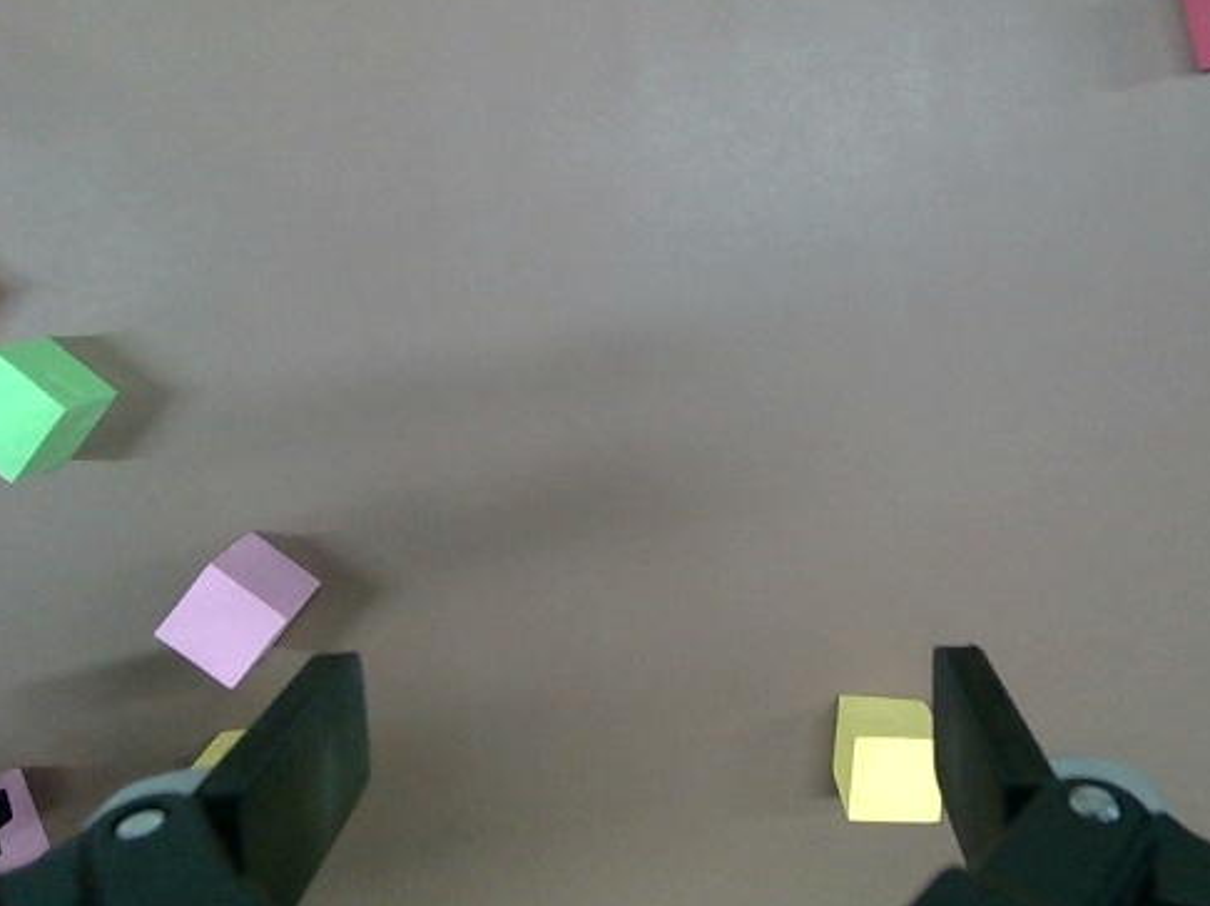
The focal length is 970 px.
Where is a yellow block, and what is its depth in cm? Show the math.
Location: (885, 760)
Opposite edges: (887, 698), (887, 820)
Size in the image = 820 - 698 = 122 px
Physical size ≈ 7.8 cm
Depth = focal length · physical size / size in the image = 970 · 7.8 / 122 = 62.0 cm
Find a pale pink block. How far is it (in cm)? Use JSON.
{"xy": [26, 822], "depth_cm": 63.8}
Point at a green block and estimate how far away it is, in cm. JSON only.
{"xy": [31, 399], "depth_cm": 58.3}
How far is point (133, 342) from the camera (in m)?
0.643
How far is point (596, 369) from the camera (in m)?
0.659
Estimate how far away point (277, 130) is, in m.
0.635
